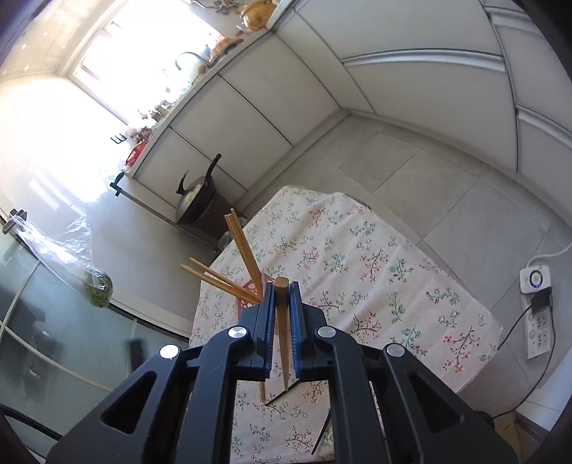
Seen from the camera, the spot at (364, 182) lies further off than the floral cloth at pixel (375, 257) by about twenty inches.
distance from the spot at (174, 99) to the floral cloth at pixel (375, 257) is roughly seventy-three inches
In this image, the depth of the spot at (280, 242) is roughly twenty-one inches.
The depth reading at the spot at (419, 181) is twenty-six inches.
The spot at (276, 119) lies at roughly forty-six inches from the camera.
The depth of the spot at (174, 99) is fifty-four inches.
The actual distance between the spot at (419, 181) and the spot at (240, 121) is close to thirty-eight inches.
